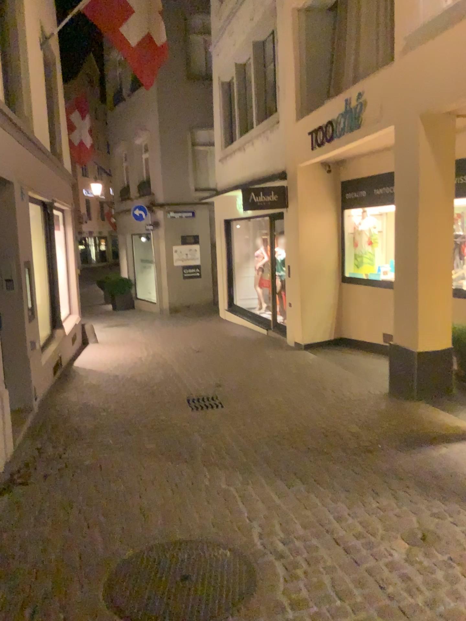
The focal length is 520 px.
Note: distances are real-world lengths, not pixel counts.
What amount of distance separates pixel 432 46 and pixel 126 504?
14.2 feet

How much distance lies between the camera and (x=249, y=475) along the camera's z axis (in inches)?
144

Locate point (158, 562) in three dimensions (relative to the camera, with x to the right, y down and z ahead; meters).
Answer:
(-0.37, 1.30, 2.60)

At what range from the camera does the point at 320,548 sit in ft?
8.77

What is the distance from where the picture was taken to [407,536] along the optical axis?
2729 millimetres

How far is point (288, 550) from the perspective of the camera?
2.67m

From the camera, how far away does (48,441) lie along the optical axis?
4.40 m

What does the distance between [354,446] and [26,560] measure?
8.15 ft

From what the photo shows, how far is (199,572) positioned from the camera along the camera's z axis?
2.51 meters

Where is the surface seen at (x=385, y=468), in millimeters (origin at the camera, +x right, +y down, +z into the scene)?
(1080, 1155, 3627)

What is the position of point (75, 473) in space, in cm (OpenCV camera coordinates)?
(-114, 123, 374)

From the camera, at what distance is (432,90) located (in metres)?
4.49

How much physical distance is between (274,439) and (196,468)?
0.83 m

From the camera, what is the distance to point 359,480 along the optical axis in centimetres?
346

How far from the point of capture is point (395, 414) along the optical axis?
4.73 meters
